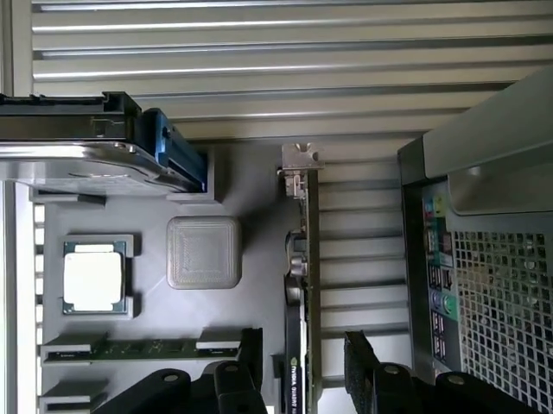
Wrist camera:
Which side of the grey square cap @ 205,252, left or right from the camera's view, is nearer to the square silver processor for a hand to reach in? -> left
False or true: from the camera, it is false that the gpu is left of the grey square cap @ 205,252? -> true
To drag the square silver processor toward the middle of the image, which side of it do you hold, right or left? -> right
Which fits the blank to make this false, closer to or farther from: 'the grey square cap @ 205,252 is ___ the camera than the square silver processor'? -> farther from
